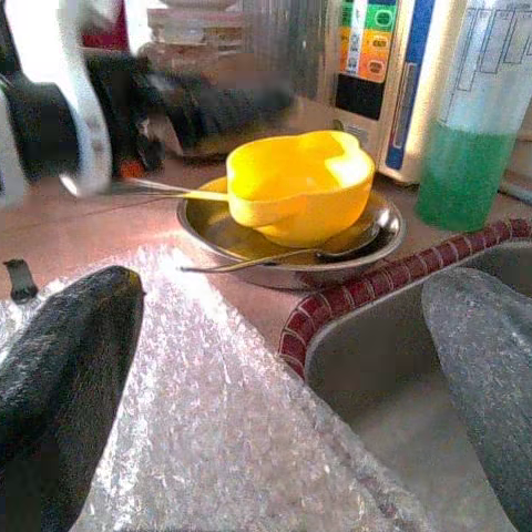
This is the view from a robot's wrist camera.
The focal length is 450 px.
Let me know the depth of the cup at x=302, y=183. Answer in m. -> 0.372 m.
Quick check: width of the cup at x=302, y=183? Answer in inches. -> 3.9 in.
